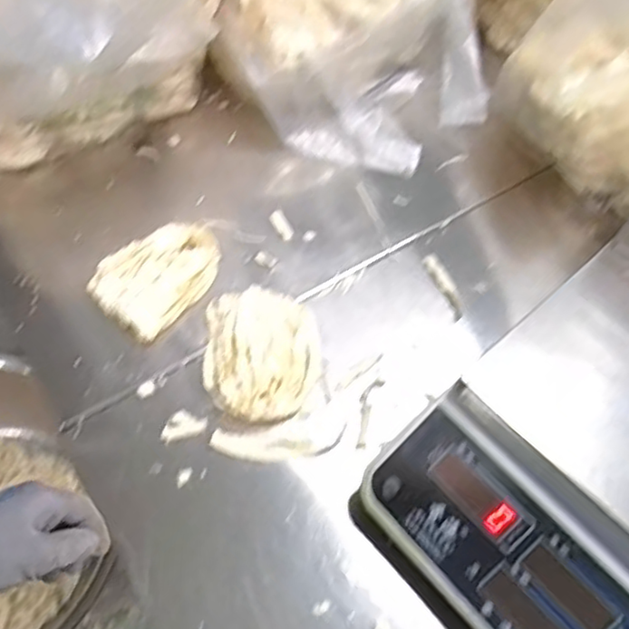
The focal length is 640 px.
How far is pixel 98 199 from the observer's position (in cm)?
83.0

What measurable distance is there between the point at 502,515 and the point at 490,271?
309 millimetres

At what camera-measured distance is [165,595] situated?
0.521 metres

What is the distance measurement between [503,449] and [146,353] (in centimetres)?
34.4

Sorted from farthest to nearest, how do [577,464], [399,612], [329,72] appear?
[329,72]
[399,612]
[577,464]

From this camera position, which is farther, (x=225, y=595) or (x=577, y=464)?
(x=225, y=595)

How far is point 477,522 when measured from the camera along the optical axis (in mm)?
480

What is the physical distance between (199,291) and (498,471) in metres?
0.338

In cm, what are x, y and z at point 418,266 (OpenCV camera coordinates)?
(11.2, -5.2, 69.4)

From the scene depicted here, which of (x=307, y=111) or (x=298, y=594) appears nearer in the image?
(x=298, y=594)

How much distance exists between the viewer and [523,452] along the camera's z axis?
473mm

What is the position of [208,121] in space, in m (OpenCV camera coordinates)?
(-0.136, -0.246, 0.818)

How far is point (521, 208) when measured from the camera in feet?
2.793

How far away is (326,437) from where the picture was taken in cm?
58.6

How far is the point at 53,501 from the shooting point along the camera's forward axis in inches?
17.80

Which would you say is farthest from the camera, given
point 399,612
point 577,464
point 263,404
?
point 263,404

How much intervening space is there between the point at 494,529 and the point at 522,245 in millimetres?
469

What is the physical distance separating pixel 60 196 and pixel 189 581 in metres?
0.499

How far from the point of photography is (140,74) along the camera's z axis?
0.665 metres

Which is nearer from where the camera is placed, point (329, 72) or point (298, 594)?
point (298, 594)

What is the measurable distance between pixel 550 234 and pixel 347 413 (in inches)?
15.96

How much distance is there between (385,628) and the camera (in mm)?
502

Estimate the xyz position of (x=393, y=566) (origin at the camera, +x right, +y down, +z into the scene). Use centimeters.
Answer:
(6.5, 20.8, 52.7)
